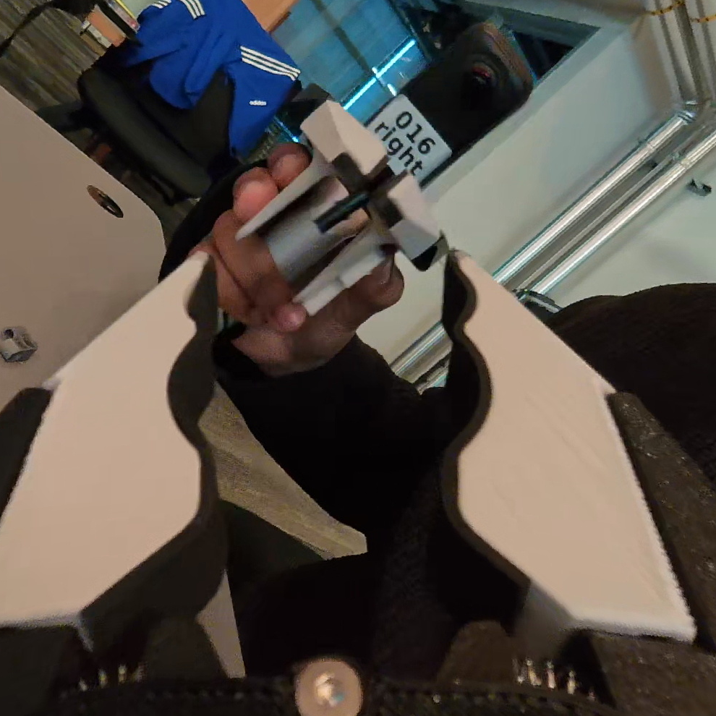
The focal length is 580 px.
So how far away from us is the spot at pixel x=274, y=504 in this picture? 1987mm.
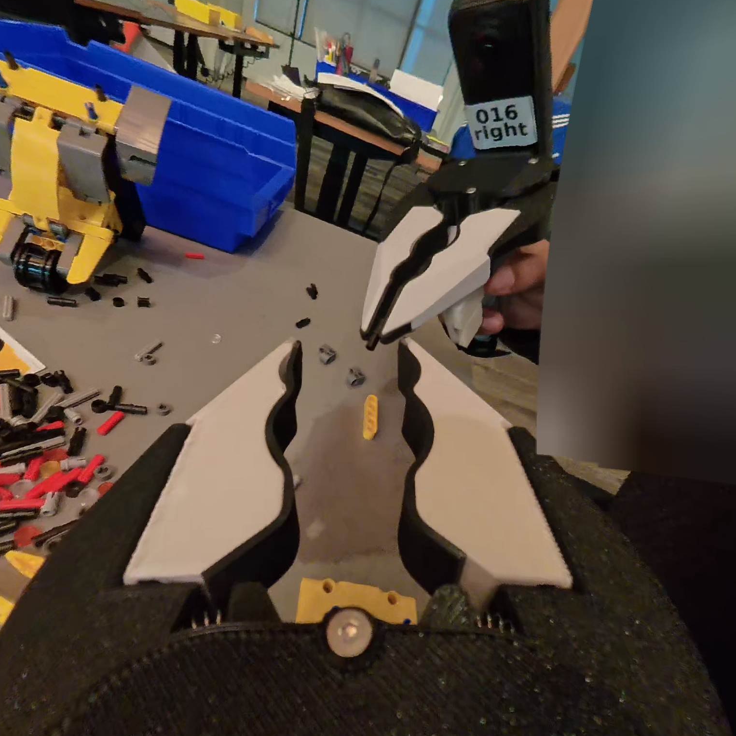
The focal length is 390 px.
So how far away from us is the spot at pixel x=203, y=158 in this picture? 341mm.
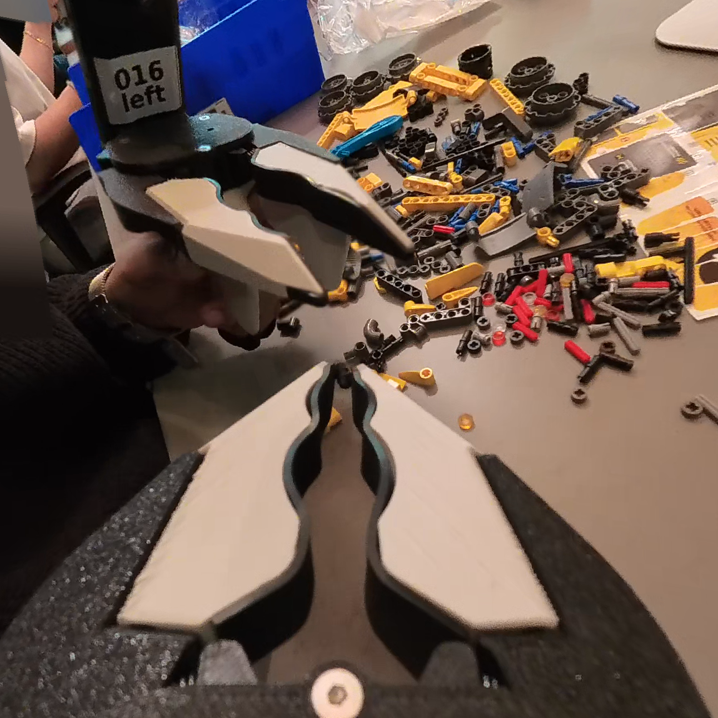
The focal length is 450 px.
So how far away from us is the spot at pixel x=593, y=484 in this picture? 199mm.
